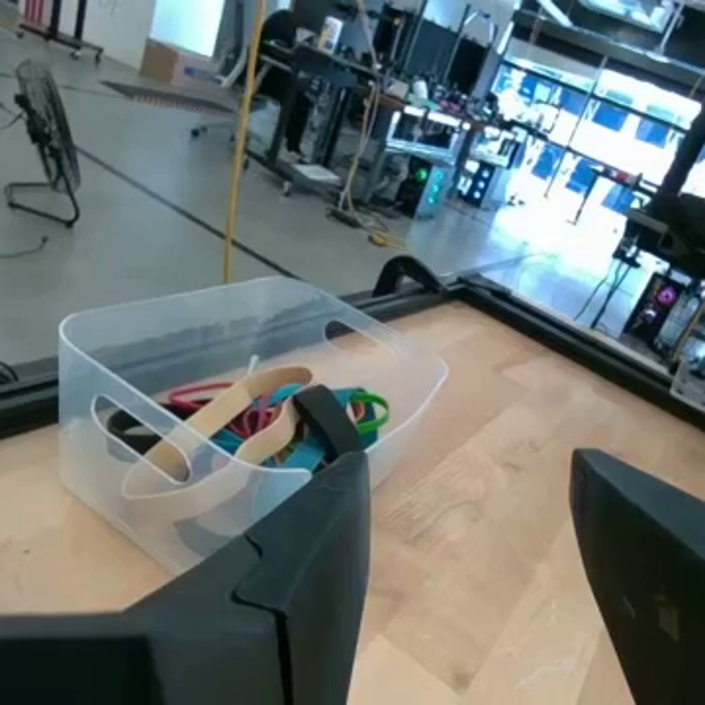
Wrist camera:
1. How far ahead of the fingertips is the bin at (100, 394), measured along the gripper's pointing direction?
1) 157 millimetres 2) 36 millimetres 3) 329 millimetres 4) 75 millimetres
1
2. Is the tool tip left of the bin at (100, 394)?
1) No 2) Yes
1
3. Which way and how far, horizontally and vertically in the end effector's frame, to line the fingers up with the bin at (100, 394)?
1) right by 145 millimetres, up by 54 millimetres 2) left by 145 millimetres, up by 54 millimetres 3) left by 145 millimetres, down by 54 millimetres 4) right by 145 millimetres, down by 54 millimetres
3
